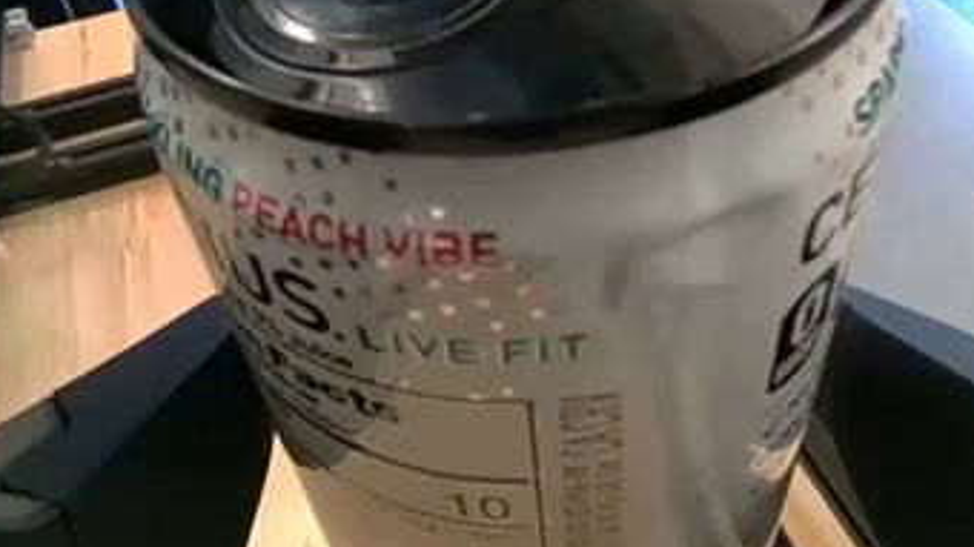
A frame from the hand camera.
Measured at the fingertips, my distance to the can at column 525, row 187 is 5.6 centimetres.
